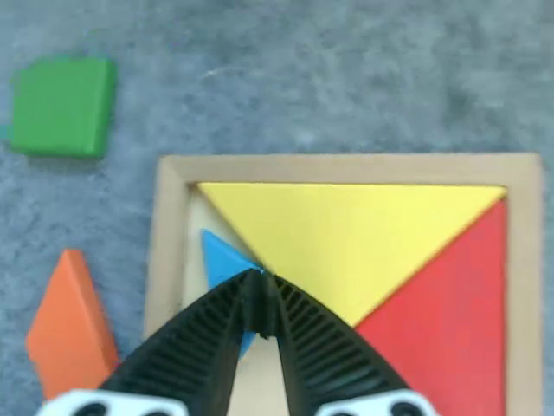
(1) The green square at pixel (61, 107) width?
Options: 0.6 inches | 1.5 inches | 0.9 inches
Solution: 1.5 inches
